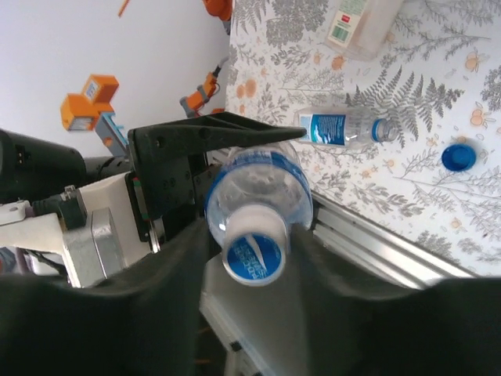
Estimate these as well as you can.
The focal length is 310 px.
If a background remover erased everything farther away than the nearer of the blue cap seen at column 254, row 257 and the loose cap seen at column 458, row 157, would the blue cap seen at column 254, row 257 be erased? no
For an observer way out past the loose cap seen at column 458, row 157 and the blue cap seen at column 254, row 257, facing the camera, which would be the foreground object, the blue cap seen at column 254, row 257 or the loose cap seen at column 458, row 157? the loose cap
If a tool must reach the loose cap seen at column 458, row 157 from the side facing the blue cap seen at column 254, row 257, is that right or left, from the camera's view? left
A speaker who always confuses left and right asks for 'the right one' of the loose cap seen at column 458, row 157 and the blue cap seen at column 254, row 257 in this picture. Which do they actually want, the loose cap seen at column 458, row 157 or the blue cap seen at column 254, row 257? the blue cap
